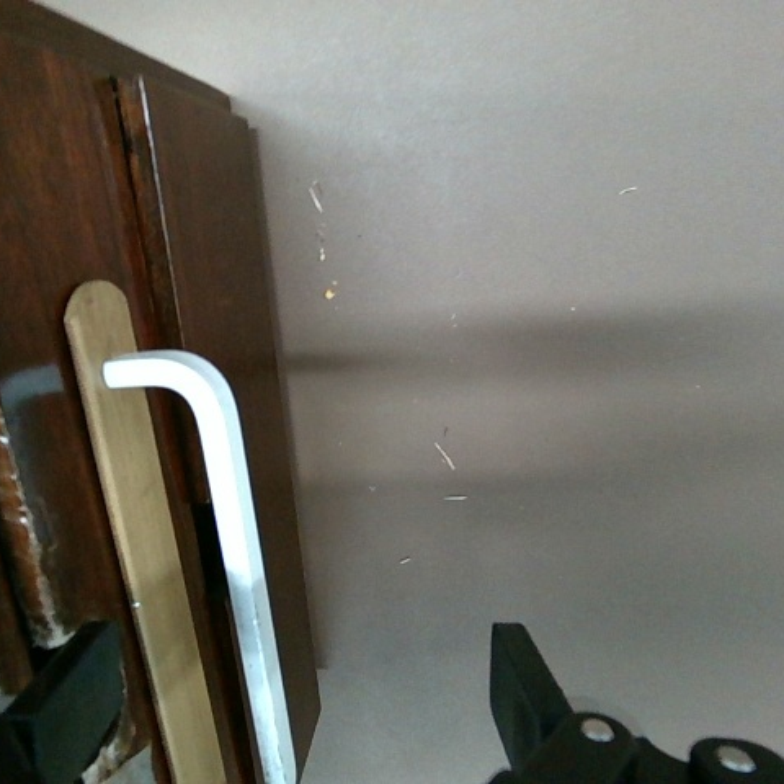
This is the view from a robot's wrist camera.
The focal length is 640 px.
Would a 0.03 metres advance of the TCP along its approach vector fall short of the white handle at (229, 541)? Yes or no?
no
Tell me the horizontal and vertical moves to align the end effector with the white handle at (229, 541). In m, please. Roughly is fine.
0.02 to the left, then 0.02 up
